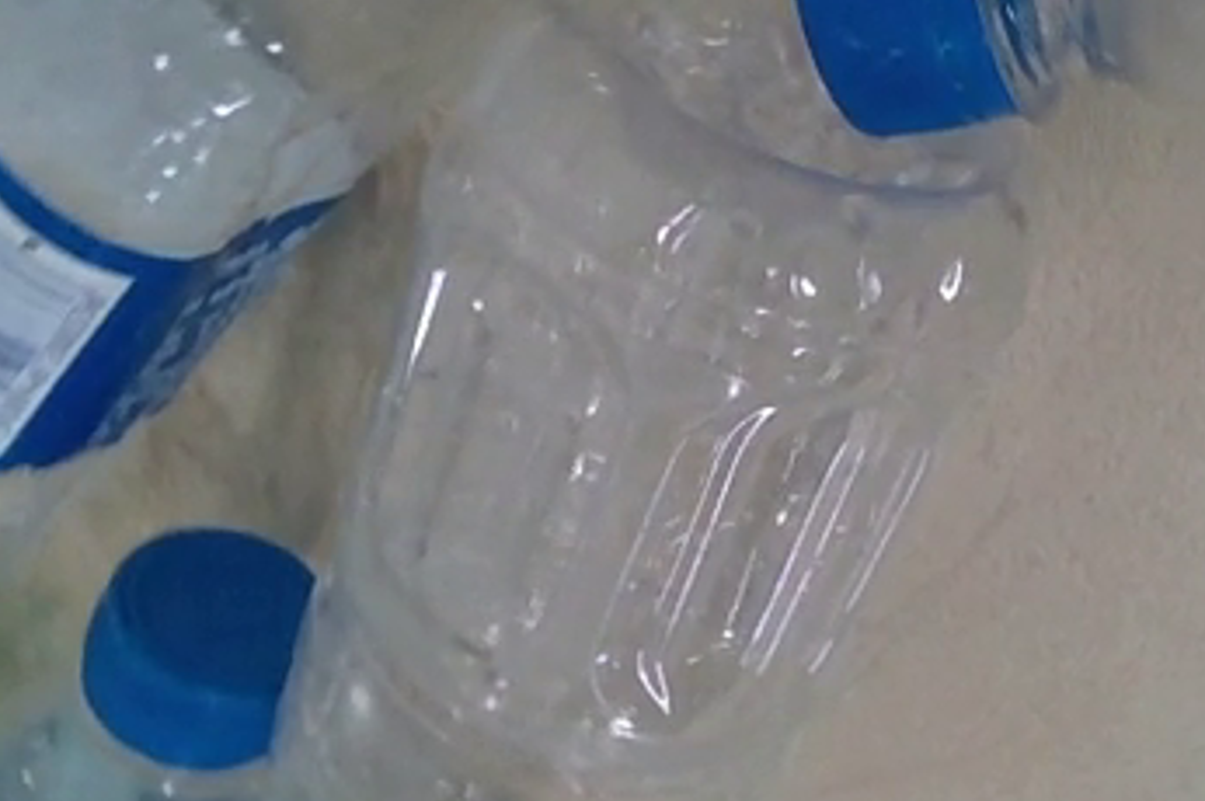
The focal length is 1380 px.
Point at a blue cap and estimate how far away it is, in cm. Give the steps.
Location: (193, 635)
Endpoints: (159, 760), (221, 531)
Span in pixels = sqrt((221 - 159)^2 + (760 - 531)^2) = 237 px
Real span: about 3.3 cm
Depth = focal length * real span / span in pixels = 1380 * 3.3 / 237 = 19.2 cm
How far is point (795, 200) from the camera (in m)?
0.115
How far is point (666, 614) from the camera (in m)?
0.134
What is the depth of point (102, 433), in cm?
17.1
